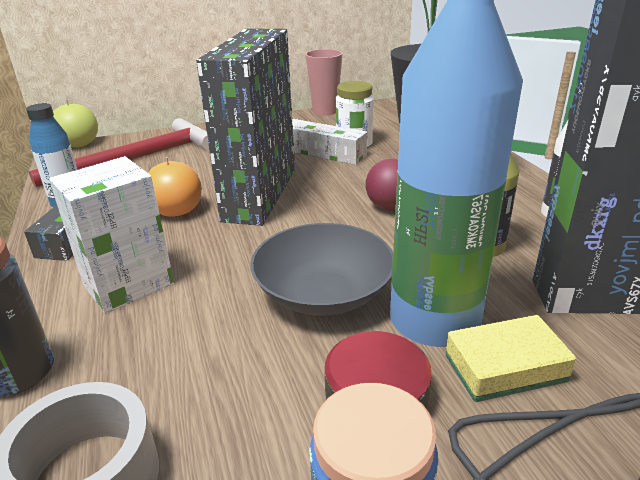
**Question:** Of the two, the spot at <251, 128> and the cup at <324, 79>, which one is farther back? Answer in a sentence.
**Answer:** Ranking the spot at <251, 128> and the cup at <324, 79> by depth, the farther comes out as the cup at <324, 79>.

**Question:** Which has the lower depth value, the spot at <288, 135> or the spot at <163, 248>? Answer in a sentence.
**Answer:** Of the spot at <288, 135> and the spot at <163, 248>, the camera is closer to the spot at <163, 248>.

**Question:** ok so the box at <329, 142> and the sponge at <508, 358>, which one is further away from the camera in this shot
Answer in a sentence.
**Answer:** In terms of distance to the camera, between the box at <329, 142> and the sponge at <508, 358> the larger belongs to the box.

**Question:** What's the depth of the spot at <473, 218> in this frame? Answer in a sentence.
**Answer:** The spot at <473, 218> appears at a camera distance of 0.422m.

